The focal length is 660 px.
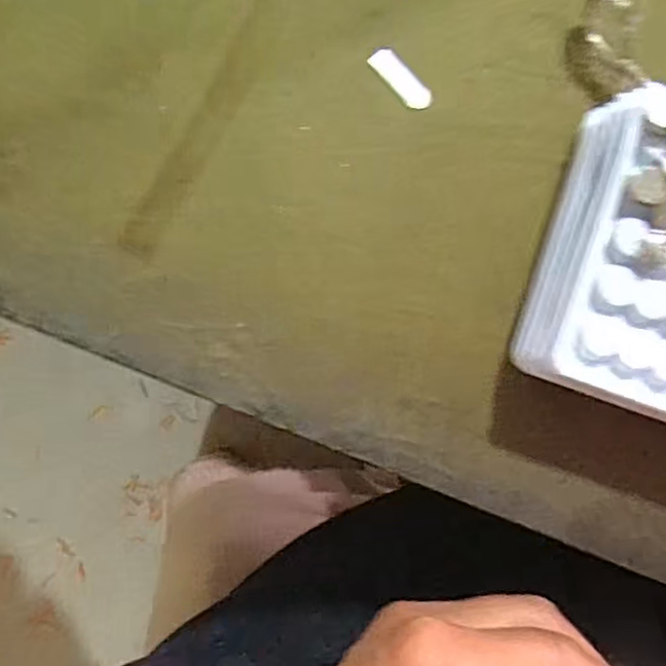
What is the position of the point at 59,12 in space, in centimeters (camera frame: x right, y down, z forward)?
(-8.7, -10.1, 20.7)

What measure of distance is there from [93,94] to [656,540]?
241 millimetres

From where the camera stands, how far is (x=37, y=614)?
0.857m

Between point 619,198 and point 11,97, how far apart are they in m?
0.189

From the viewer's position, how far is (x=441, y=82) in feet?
0.737

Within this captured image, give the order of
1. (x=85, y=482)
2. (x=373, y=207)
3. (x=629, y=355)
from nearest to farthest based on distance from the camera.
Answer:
1. (x=629, y=355)
2. (x=373, y=207)
3. (x=85, y=482)

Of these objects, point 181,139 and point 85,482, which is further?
point 85,482

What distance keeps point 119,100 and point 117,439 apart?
0.737 m

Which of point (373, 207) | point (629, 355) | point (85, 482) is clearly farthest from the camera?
point (85, 482)

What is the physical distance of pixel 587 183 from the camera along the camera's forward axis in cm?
21.0

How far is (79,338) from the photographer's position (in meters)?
0.203

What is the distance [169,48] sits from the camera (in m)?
0.212

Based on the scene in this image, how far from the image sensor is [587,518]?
0.224 m

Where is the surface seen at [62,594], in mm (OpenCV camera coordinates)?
(-353, 341, 856)

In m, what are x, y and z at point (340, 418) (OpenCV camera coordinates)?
(0.003, 0.028, 0.214)

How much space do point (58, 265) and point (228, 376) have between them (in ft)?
0.206

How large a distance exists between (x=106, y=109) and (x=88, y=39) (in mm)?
23

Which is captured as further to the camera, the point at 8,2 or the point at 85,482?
the point at 85,482

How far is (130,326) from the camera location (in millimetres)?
205

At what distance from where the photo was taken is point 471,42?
0.227 meters

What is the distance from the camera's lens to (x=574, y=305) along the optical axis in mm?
200

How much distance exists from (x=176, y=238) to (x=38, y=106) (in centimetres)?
5.9

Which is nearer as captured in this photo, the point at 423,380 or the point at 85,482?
the point at 423,380
